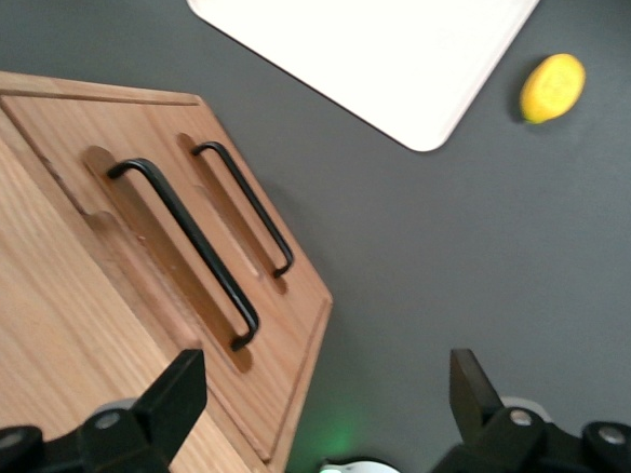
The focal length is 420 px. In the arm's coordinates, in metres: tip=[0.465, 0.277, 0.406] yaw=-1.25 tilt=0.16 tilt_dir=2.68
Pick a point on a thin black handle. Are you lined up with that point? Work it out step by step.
Thin black handle: at (144, 165)
Where the gripper would land: (378, 178)
Gap right in the picture ~ -0.154 m
Gap up in the picture ~ 0.056 m
Picture right, in the arm's axes = (cos(yaw), sin(yaw)) = (cos(-1.25), sin(-1.25)) = (0.315, -0.949)
Picture up, in the arm's axes = (-sin(yaw), cos(yaw)) = (0.949, 0.315)
Move = gap right * picture right + gap up * picture up = -0.154 * (0.315, -0.949) + 0.056 * (0.949, 0.315) = (0.005, 0.164) m
Target = tip + move = (0.465, 0.277) + (0.005, 0.164) = (0.470, 0.441) m
Distance to move = sqrt(0.005**2 + 0.164**2) = 0.164 m
Lined up (within 0.02 m)? 0.164 >= 0.02, so no
